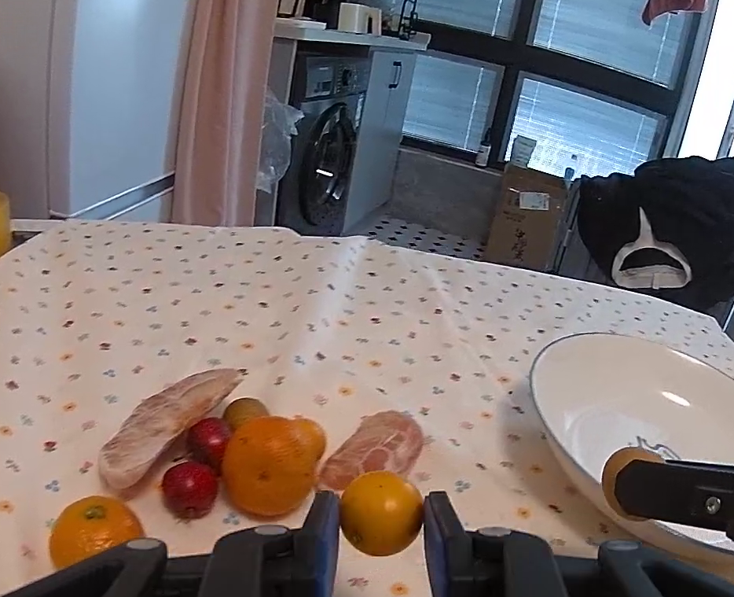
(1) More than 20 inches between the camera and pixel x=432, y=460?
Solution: nope
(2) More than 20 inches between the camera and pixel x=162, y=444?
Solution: nope
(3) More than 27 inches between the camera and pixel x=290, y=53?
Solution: yep
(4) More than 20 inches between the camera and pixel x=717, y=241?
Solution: yep
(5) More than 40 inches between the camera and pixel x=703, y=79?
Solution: yep
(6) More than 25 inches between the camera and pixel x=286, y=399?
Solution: nope
